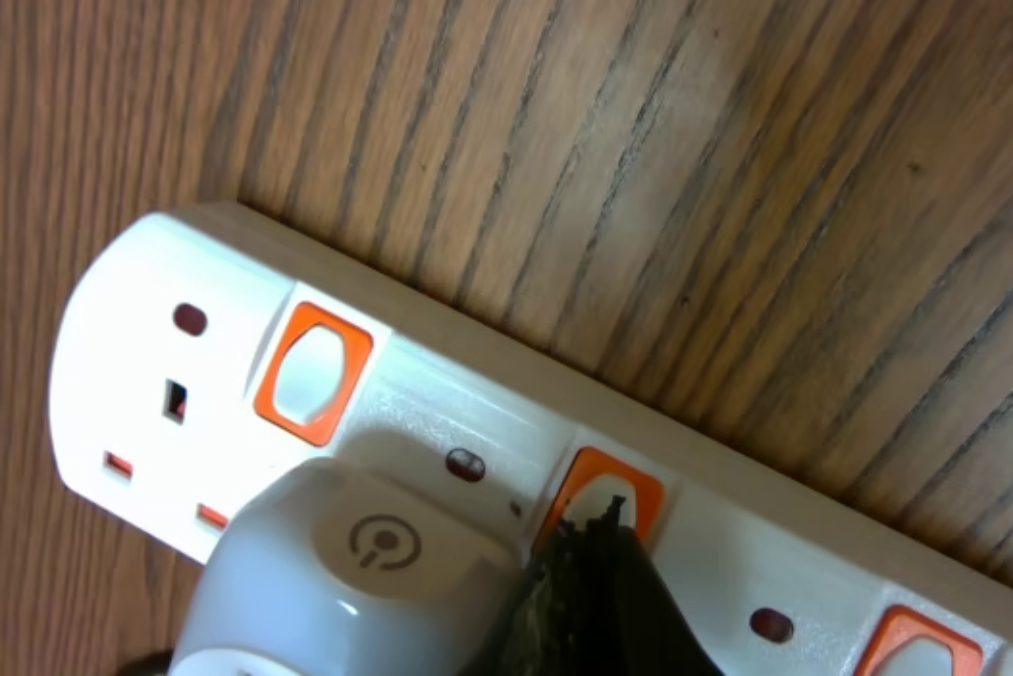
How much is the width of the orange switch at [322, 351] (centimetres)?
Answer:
Around 1.5 centimetres, I'd say.
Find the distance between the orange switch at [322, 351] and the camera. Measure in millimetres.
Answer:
I'd say 106 millimetres.
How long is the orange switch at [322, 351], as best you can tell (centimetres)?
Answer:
I'd guess 2.2 centimetres.
